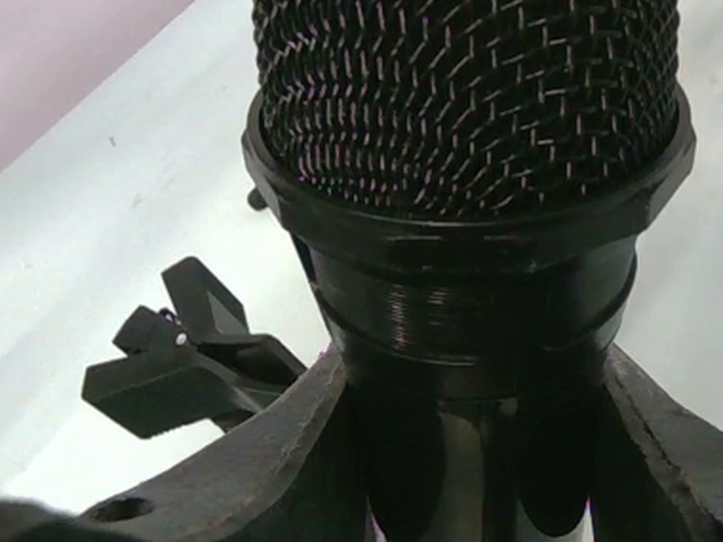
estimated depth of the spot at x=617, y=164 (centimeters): 7.8
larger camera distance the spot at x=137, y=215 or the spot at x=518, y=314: spot at x=137, y=215
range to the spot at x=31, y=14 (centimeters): 79.0
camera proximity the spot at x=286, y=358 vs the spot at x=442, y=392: spot at x=442, y=392
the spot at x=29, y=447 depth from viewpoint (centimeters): 55.8
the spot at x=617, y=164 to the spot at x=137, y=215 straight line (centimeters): 61.6
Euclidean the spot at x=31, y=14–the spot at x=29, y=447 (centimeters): 42.6
